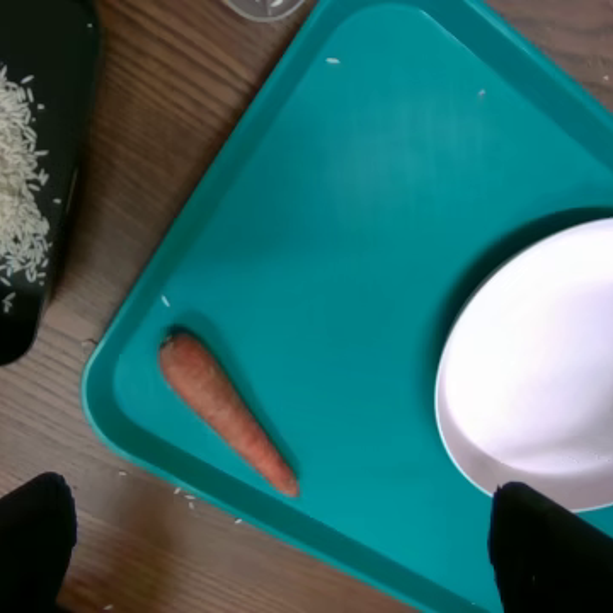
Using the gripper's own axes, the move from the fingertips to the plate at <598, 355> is 18.9 cm right, 9.8 cm down and 21.4 cm forward.
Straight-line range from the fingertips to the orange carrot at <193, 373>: 20.3 cm.
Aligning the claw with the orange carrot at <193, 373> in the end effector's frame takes 4.8 cm left and 8.8 cm down.
